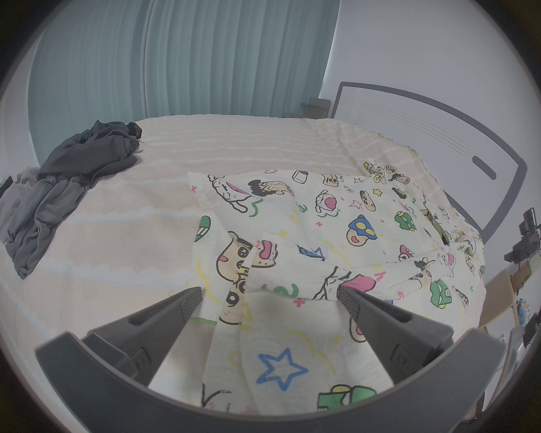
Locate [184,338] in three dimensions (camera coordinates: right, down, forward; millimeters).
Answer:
(-57, 82, 71)

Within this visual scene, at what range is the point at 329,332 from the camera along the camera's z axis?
7.3 centimetres

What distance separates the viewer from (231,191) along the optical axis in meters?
0.135

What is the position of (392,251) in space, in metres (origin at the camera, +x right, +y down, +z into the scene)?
(0.158, 0.045, 0.153)

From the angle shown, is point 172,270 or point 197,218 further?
point 197,218

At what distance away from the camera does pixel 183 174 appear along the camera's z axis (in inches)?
8.40

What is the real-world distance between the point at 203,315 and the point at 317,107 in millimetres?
1651

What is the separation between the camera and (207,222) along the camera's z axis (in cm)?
14.4

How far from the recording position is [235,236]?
127 millimetres

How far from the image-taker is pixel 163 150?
288mm

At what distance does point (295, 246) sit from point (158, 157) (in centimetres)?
33.8

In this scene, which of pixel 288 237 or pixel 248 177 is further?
pixel 248 177

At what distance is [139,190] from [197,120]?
2.256ft

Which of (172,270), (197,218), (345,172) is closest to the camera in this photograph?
(172,270)

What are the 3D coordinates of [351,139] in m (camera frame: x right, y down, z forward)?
(0.371, -0.349, 0.570)

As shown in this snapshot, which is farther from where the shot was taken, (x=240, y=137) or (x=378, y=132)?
(x=378, y=132)

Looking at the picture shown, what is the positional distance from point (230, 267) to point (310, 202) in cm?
13.9

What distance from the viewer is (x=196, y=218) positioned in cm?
14.9

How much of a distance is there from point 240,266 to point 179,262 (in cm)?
5.4

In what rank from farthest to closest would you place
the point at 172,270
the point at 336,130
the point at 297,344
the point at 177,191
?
the point at 336,130, the point at 177,191, the point at 172,270, the point at 297,344

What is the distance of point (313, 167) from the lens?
0.305 m

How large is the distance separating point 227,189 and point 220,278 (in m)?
0.081

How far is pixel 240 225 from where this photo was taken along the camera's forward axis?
4.95 inches
